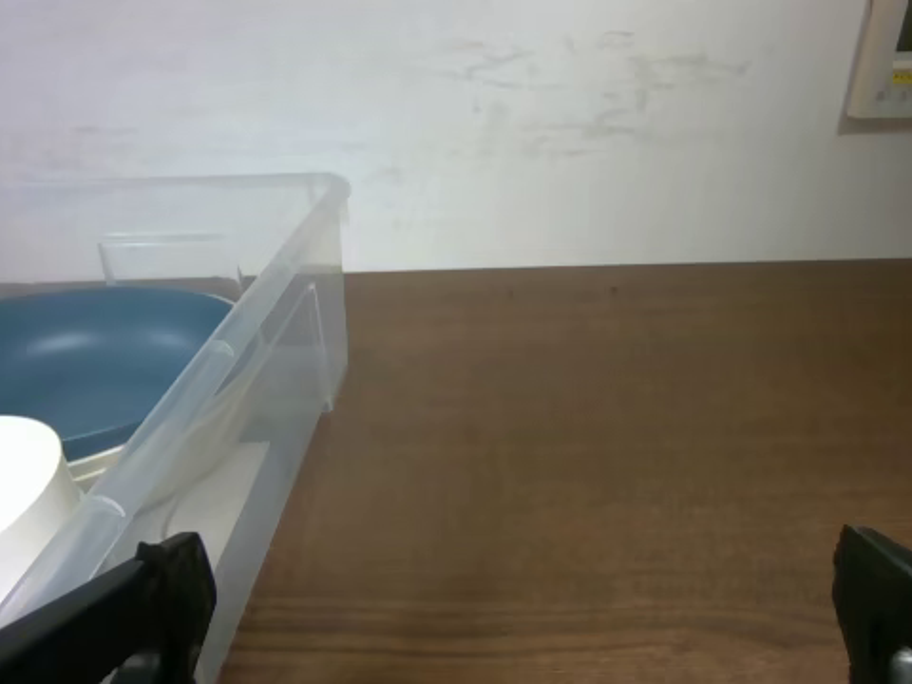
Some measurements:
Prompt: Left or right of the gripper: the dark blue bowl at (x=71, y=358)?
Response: Left.

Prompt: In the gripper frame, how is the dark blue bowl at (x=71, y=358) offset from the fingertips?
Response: 0.293 m left, 0.109 m down and 0.291 m forward.

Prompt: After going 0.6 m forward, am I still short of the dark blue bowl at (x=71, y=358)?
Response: No.

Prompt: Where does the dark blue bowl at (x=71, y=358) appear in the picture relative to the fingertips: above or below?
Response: Above.

